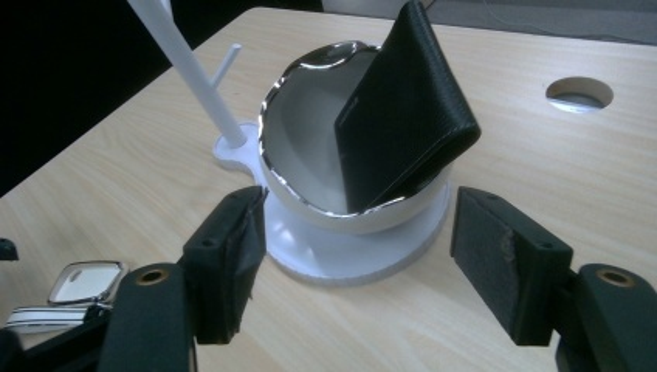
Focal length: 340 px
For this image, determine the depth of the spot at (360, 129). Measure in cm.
around 22.5 centimeters
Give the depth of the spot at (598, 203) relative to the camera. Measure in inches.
around 9.3 inches
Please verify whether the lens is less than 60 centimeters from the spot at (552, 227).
yes
